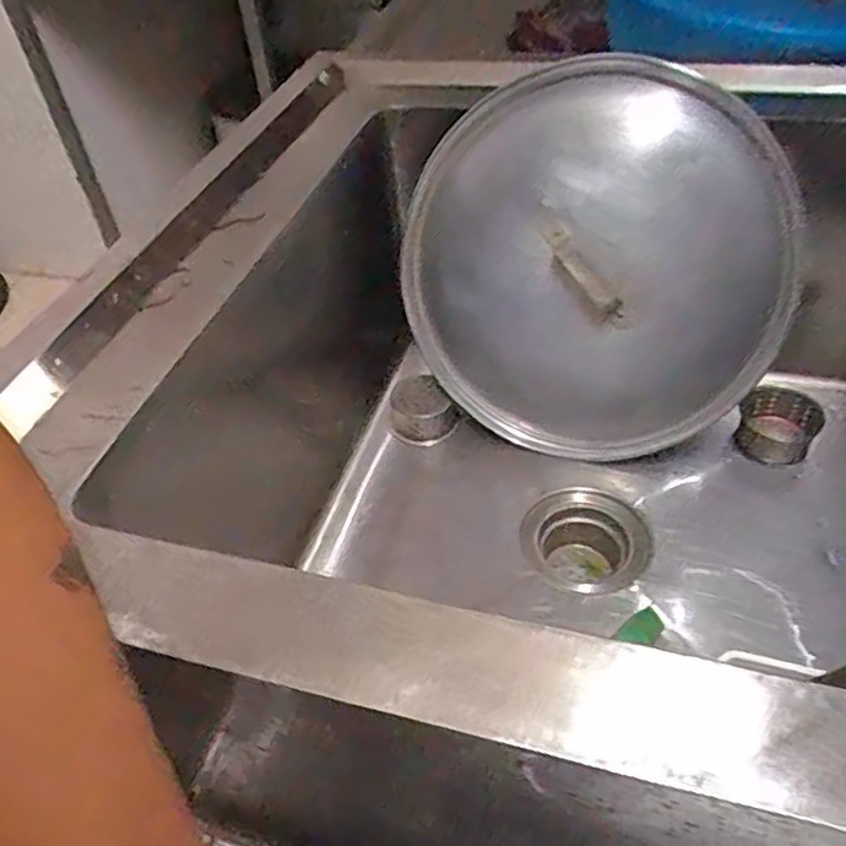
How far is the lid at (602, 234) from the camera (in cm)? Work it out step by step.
Opposite edges: (602, 52), (602, 463)
Physical span ≈ 37.4 cm
Apparent span = 463 - 52 = 411 px
Focal length ≈ 730 px
Depth = focal length × physical span / apparent span = 730 × 37.4 / 411 = 66.4 cm
